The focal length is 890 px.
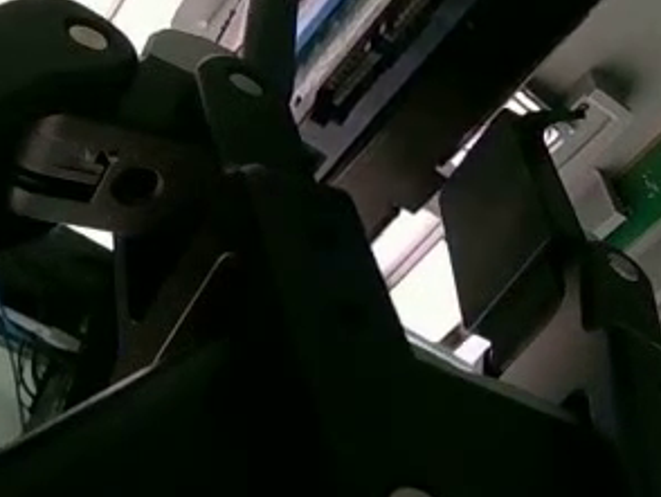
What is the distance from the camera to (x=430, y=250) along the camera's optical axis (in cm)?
33.9

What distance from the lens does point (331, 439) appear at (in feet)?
0.222

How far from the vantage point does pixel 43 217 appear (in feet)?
0.350

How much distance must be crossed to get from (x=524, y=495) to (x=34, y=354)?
1297 millimetres

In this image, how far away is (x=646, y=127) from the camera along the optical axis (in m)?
0.295

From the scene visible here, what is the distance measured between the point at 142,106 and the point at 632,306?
0.065 m

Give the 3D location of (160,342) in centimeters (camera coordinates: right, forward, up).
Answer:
(-1.8, 9.8, -1.0)

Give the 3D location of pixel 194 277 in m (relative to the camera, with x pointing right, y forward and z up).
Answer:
(-0.015, 0.097, -0.003)

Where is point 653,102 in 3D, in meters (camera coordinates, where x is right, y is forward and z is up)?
(0.106, 0.289, 0.048)

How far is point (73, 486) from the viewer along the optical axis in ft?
0.210

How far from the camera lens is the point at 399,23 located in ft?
0.406

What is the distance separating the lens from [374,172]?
0.449 feet

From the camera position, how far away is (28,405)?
1.350 m

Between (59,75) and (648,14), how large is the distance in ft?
0.734

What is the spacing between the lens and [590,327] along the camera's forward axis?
10.5 cm

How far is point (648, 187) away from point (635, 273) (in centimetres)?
18.6

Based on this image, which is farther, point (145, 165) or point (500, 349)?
point (500, 349)

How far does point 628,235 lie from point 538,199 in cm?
17.6

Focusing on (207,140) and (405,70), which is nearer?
(207,140)

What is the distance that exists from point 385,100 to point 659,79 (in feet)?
0.611
